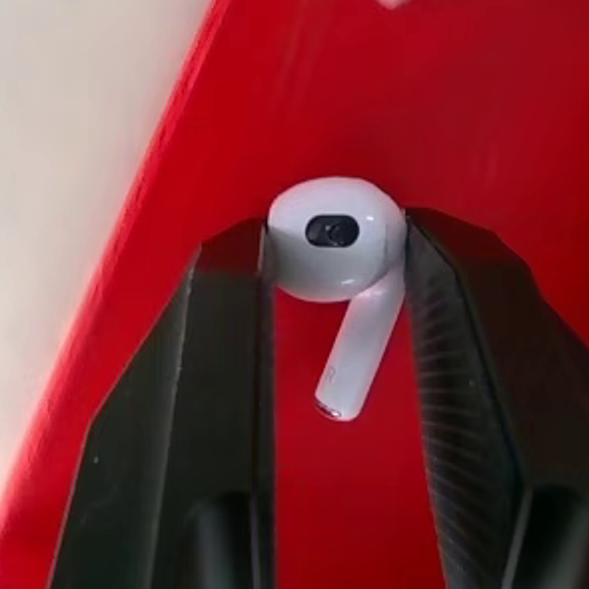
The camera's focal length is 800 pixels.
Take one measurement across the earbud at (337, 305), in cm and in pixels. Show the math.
Actual span ≈ 3.3 cm
Opposite edges: (337, 178), (337, 420)
Span in the image = 420 − 178 = 242 px
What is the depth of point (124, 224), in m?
0.11
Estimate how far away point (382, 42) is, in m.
0.11
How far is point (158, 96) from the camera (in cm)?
10.6
